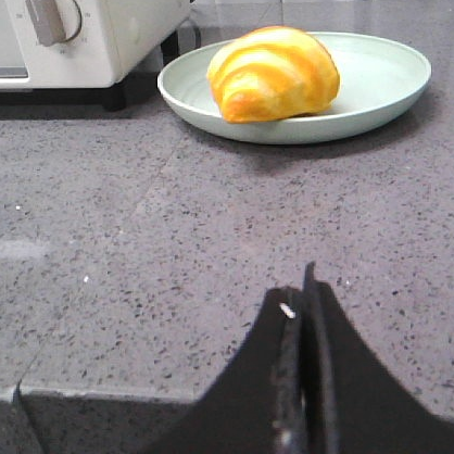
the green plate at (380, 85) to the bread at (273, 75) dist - 136 mm.
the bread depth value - 298 mm.
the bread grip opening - 78 mm.
